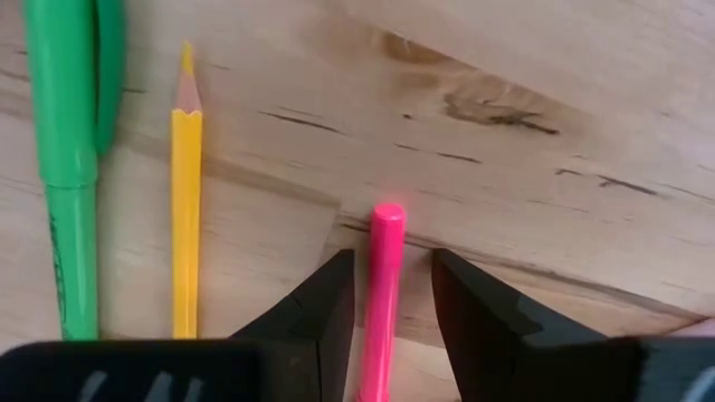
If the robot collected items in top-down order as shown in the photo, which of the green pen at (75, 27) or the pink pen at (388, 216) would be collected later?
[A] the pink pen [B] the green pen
[A] the pink pen
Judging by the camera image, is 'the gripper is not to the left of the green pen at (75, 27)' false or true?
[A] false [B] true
[B] true
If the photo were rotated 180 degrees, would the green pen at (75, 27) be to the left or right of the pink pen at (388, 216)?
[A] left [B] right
[B] right
